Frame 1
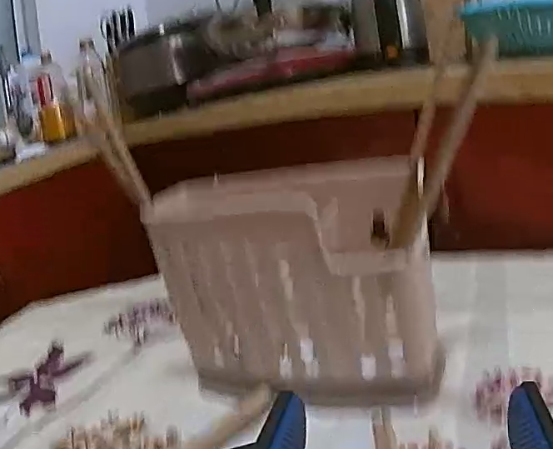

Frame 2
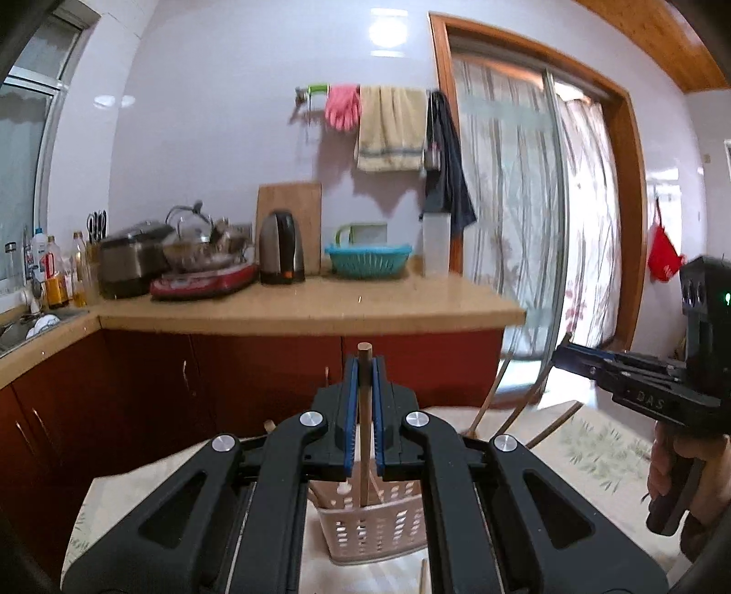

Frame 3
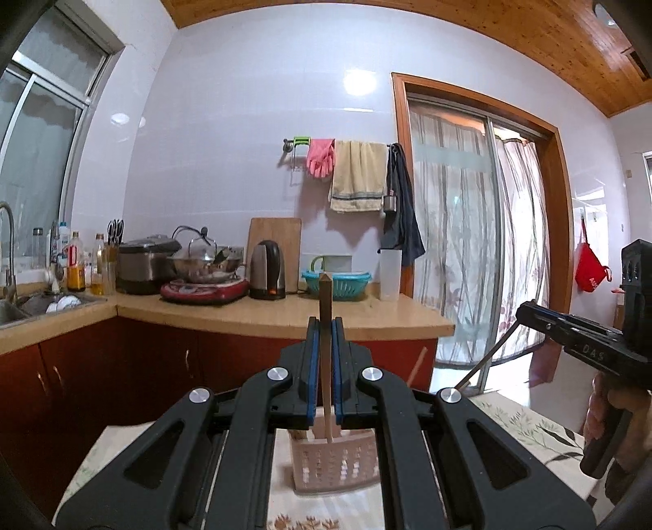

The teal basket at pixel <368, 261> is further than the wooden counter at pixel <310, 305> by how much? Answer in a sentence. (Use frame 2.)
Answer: I'd say 219 millimeters.
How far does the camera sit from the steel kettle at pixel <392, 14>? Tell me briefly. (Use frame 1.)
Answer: Around 885 millimeters.
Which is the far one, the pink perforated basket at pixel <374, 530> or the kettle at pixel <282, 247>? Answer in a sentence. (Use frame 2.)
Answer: The kettle lies farther out.
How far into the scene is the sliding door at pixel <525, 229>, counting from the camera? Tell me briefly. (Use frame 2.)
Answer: Looks like 1273 millimeters.
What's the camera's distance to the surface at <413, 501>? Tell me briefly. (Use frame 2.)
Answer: 191 millimeters or so.
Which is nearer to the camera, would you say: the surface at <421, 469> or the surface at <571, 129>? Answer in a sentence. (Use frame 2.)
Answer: The closer one is the surface at <421, 469>.
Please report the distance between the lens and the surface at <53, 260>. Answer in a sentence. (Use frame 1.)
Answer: It's 994 millimeters away.
